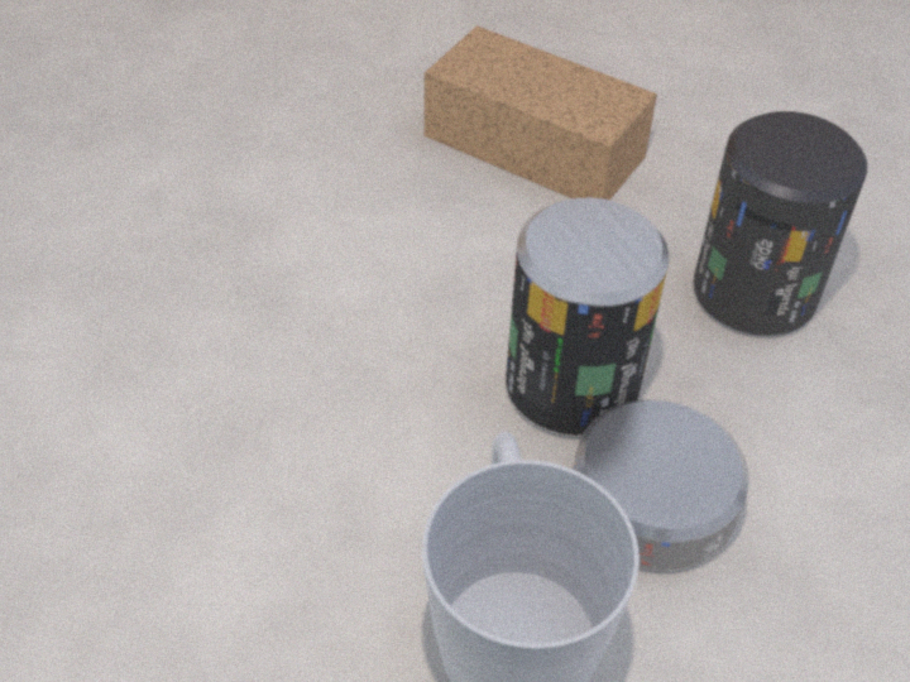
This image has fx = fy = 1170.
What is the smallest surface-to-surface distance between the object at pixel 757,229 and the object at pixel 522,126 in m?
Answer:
0.074
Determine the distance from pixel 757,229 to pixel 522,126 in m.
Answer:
0.182
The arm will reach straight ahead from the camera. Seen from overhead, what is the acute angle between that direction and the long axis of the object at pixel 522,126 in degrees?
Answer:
59
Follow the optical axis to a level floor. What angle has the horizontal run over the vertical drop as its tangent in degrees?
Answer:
42
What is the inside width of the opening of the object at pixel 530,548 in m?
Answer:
0.085
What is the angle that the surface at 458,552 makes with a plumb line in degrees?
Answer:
6
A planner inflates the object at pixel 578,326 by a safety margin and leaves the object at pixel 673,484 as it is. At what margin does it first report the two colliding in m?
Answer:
0.004
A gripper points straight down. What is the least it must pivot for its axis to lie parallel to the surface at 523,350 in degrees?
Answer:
0
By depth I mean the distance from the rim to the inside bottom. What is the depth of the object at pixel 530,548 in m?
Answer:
0.079
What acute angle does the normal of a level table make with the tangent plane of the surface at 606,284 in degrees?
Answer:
90
